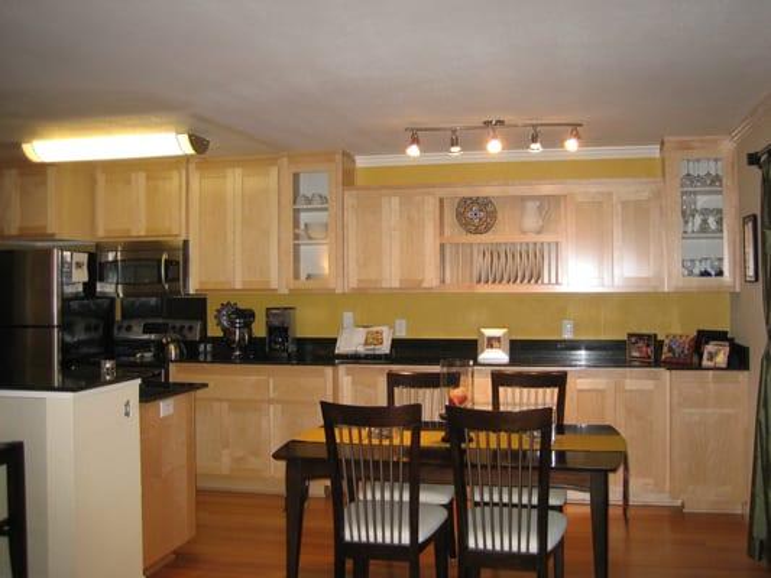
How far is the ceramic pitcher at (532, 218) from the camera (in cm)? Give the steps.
Edges: (534, 198), (534, 234)
Actual span ≈ 25.1 cm
Apparent span = 234 - 198 = 36 px
Focal length ≈ 730 px
Distance = focal length * actual span / apparent span = 730 * 25.1 / 36 = 509.0 cm
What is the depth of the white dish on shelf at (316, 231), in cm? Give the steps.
Edges: (304, 230), (327, 230)
Actual span ≈ 17.0 cm
Apparent span = 327 - 304 = 23 px
Distance = focal length * actual span / apparent span = 730 * 17.0 / 23 = 539.6 cm
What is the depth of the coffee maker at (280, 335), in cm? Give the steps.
Edges: (280, 306), (280, 357)
Actual span ≈ 38.4 cm
Apparent span = 357 - 306 = 51 px
Distance = focal length * actual span / apparent span = 730 * 38.4 / 51 = 549.6 cm
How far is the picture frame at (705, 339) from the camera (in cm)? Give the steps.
Edges: (694, 340), (730, 340)
Actual span ≈ 24.0 cm
Apparent span = 730 - 694 = 36 px
Distance = focal length * actual span / apparent span = 730 * 24.0 / 36 = 486.7 cm
